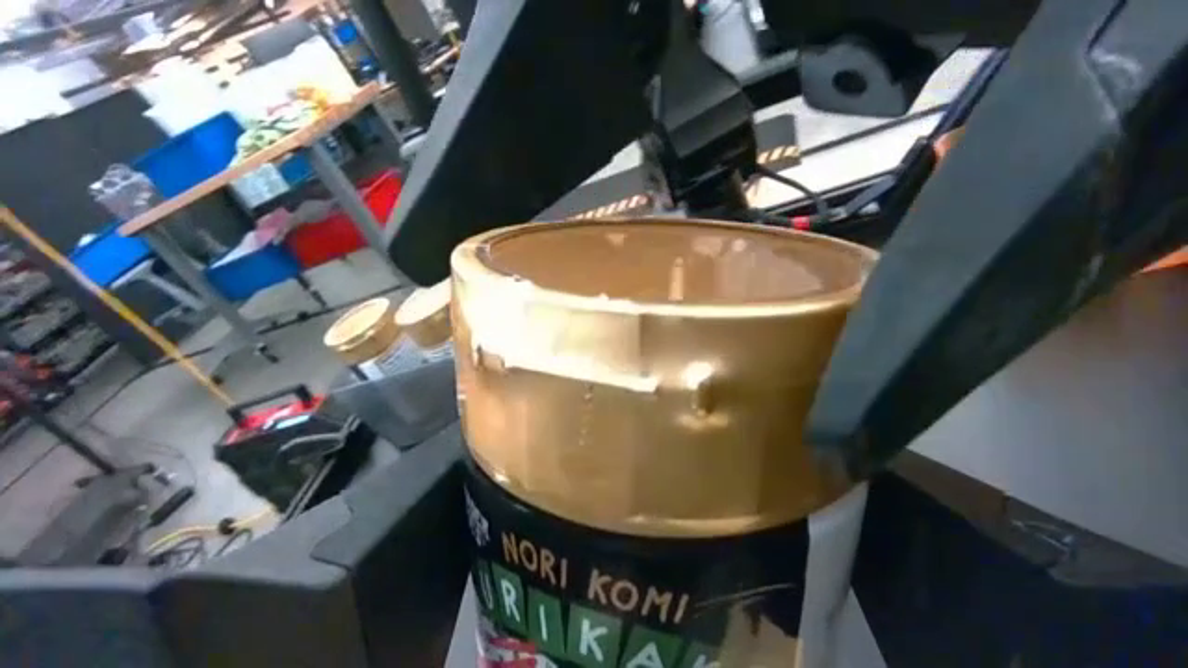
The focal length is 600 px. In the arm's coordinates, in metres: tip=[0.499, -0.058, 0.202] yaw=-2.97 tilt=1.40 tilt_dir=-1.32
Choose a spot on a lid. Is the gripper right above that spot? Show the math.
Lid: at (650, 327)
Where the gripper would land: (655, 444)
Error right in the picture ~ 0.012 m
Error up in the picture ~ -0.035 m (as if seen from straight overhead; perspective puts the point's pixel above the landing spot)
Picture right, in the arm's axes = (cos(yaw), sin(yaw)) = (cos(-2.97), sin(-2.97)) = (-0.985, -0.171)
Picture up, in the arm's axes = (-sin(yaw), cos(yaw)) = (0.171, -0.985)
Move = error right * picture right + error up * picture up = 0.012 * (-0.985, -0.171) + (-0.035) * (0.171, -0.985) = (-0.018, 0.032) m
Goal = tip + move = (0.499, -0.058) + (-0.018, 0.032) = (0.481, -0.026) m
Distance to move = sqrt((-0.018)**2 + 0.032**2) = 0.037 m
Lined up (within 0.02 m)? 0.037 >= 0.02, so no
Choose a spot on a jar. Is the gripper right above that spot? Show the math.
Jar: at (665, 526)
Where the gripper would land: (655, 444)
Error right in the picture ~ 0.006 m
Error up in the picture ~ -0.040 m
Picture right, in the arm's axes = (cos(yaw), sin(yaw)) = (cos(-2.97), sin(-2.97)) = (-0.985, -0.171)
Picture up, in the arm's axes = (-sin(yaw), cos(yaw)) = (0.171, -0.985)
Move = error right * picture right + error up * picture up = 0.006 * (-0.985, -0.171) + (-0.040) * (0.171, -0.985) = (-0.013, 0.038) m
Goal = tip + move = (0.499, -0.058) + (-0.013, 0.038) = (0.486, -0.020) m
Distance to move = sqrt((-0.013)**2 + 0.038**2) = 0.040 m
Lined up (within 0.02 m)? 0.040 >= 0.02, so no
